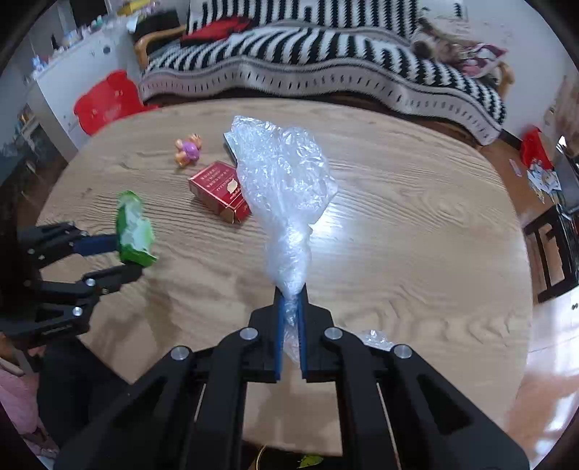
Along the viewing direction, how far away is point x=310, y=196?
Estimated at 13.5 cm.

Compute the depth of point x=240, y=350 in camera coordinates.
Approximately 6.8 cm.

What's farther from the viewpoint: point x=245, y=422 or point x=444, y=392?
The farther one is point x=245, y=422.

